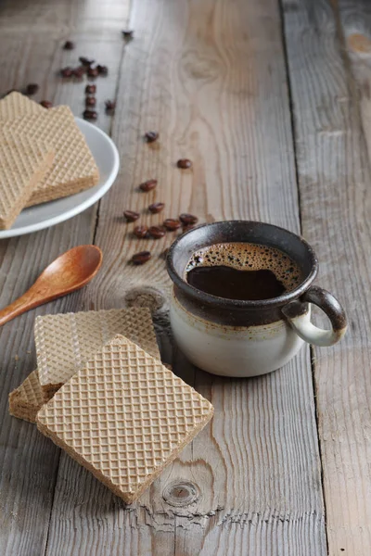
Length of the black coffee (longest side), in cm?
I'd guess 7 cm.
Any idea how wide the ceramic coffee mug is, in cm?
9 cm or so.
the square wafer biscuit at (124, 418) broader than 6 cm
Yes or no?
Yes.
